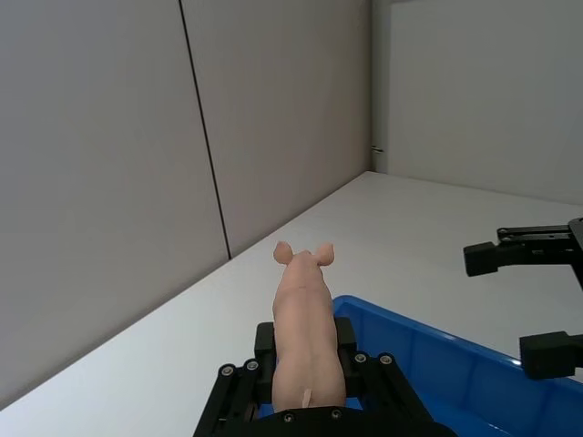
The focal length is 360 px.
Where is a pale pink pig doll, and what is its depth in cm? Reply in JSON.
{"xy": [308, 378], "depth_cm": 14.5}
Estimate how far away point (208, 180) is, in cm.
47.1
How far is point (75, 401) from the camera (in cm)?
32.0
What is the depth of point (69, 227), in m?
0.346
